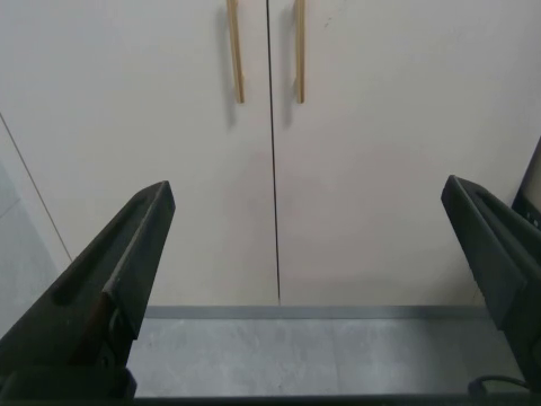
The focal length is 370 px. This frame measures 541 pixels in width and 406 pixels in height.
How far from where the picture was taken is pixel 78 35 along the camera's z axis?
47.6 cm

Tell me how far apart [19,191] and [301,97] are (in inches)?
19.65

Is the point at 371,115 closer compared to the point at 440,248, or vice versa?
the point at 371,115

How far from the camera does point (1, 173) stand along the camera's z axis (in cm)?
60.0

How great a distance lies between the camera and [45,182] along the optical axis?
0.615 metres

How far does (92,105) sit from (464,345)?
0.886 m

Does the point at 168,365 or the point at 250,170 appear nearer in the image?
the point at 250,170

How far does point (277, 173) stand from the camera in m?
0.590

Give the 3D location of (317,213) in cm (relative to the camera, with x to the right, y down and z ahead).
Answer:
(8.2, 1.9, 63.6)

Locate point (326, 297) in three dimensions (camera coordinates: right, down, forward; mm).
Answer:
(119, 199, 769)

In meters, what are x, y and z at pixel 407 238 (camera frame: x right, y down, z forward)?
(0.253, 0.065, 0.664)

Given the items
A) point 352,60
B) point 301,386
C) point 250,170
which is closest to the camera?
point 352,60

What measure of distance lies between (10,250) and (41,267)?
8.3 cm

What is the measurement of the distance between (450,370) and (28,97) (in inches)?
36.38

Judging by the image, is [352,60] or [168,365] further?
[168,365]

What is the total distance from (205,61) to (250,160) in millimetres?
160

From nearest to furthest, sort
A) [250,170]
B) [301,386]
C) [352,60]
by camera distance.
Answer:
1. [352,60]
2. [250,170]
3. [301,386]

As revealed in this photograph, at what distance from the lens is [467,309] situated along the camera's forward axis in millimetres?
853

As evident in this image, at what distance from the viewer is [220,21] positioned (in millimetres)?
460

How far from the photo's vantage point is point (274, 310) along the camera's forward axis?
0.886 m

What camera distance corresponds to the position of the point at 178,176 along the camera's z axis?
600 millimetres

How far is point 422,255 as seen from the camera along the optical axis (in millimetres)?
688

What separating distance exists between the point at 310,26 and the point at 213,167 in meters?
0.252
